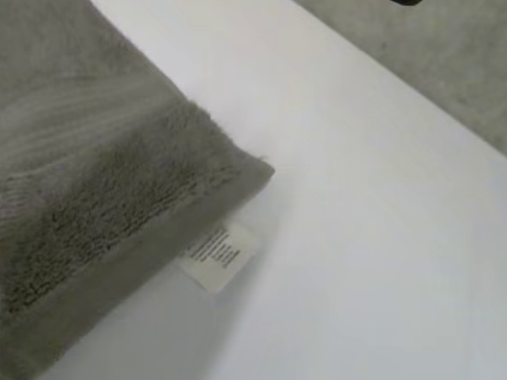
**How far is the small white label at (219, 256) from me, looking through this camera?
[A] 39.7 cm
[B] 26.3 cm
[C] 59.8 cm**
B

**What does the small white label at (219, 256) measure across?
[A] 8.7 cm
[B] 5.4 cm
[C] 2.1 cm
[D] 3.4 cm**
C

